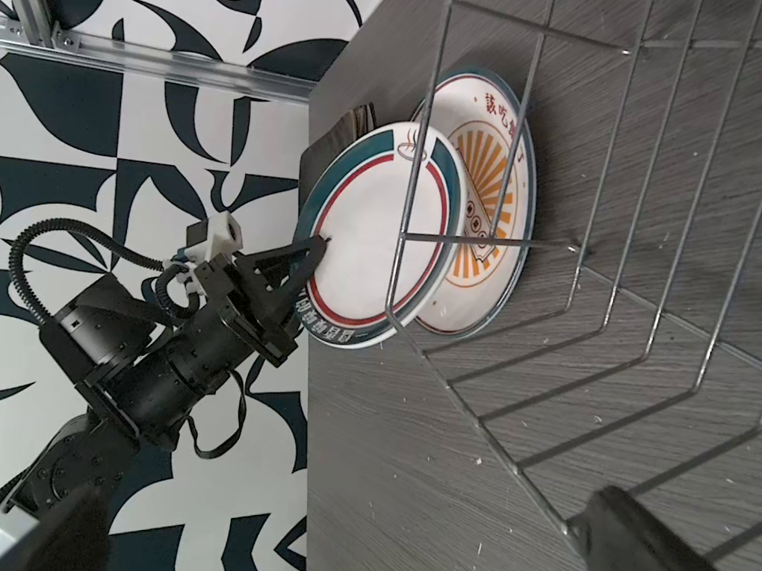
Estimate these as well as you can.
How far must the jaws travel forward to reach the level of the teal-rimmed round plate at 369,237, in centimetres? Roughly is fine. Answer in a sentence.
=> Ignoring sideways offset, the teal-rimmed round plate at 369,237 is ahead of the fingertips along the gripper's axis by 32 centimetres.
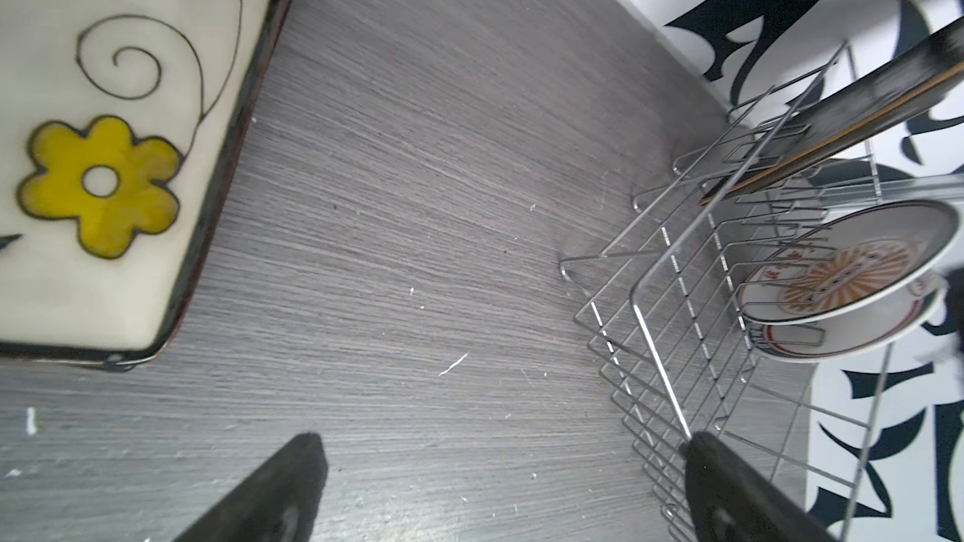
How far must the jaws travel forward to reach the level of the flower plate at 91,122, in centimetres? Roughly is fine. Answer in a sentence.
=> Ignoring sideways offset, the flower plate at 91,122 is ahead of the fingertips along the gripper's axis by 9 centimetres.
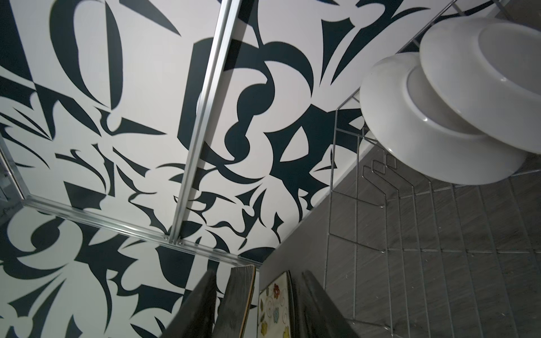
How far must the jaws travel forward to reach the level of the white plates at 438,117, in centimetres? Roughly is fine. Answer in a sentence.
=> Ignoring sideways offset, the white plates at 438,117 is ahead of the fingertips along the gripper's axis by 15 centimetres.
